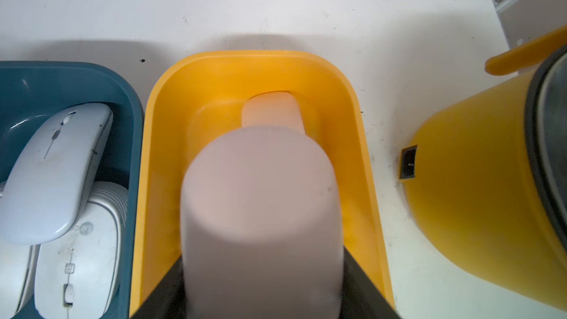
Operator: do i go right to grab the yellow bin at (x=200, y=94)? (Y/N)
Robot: N
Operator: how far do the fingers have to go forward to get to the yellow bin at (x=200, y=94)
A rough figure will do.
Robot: Approx. 13 cm.
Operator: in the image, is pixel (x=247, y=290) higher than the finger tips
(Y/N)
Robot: N.
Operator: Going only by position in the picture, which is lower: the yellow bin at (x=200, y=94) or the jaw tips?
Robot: The jaw tips.
